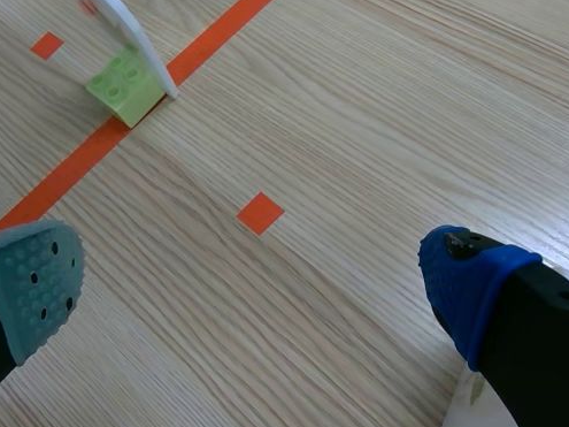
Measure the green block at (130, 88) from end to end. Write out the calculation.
Physical span ~ 3.5 cm
Edges: (108, 66), (150, 108)
Apparent span = sqrt((150 - 108)**2 + (108 - 66)**2) = 59 px
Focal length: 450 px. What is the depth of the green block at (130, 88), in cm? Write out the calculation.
Distance from the camera = focal length * physical span / apparent span = 450 * 3.5 / 59 = 26.7 cm
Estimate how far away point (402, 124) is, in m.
0.263
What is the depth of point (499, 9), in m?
0.285
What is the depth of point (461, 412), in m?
0.181
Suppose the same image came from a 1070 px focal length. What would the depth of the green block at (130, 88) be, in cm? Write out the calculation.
Distance from the camera = focal length * physical span / apparent span = 1070 * 3.5 / 59 = 63.5 cm
